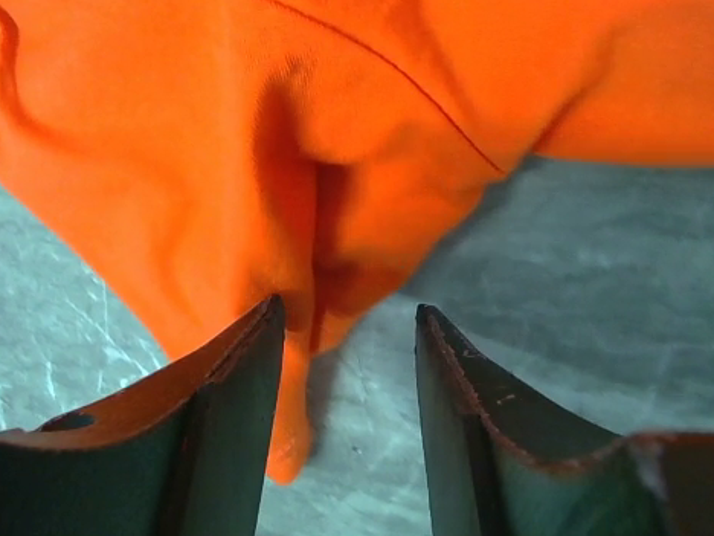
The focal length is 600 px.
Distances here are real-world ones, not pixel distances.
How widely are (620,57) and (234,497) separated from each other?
0.098m

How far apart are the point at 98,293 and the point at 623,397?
183 mm

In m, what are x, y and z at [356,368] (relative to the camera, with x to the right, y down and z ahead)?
(0.000, 0.030, 0.182)

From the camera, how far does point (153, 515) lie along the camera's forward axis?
6.6cm

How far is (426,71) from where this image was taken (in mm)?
113

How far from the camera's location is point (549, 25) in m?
0.099

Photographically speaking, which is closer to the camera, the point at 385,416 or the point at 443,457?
the point at 443,457

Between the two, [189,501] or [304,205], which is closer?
[189,501]

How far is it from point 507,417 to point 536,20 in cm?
6.6

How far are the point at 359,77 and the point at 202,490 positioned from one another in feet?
0.261

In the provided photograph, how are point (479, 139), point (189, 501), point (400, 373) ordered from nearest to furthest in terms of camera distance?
point (189, 501) → point (479, 139) → point (400, 373)

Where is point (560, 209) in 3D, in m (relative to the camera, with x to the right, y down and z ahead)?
(0.044, -0.012, 0.127)

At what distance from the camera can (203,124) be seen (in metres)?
0.151

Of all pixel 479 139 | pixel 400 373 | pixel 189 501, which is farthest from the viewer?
pixel 400 373

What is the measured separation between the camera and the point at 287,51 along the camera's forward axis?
0.118m

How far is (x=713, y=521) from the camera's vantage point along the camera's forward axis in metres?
0.030

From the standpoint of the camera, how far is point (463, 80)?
0.363 feet

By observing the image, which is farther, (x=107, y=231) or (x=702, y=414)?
(x=107, y=231)

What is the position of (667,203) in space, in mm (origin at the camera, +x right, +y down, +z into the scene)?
(61, -13, 115)

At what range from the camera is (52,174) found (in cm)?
17.6

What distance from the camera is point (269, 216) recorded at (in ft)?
0.442

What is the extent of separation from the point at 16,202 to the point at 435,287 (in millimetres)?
163
